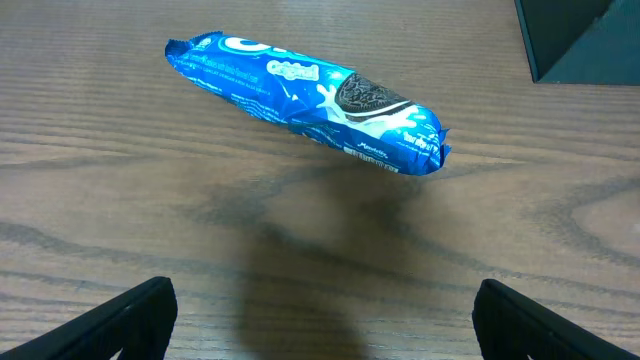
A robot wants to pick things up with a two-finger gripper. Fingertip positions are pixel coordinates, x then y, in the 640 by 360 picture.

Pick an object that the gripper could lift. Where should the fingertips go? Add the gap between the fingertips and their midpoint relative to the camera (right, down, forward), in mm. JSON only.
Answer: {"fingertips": [[326, 181], [362, 70]], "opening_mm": 87, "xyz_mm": [15, -38, 214]}

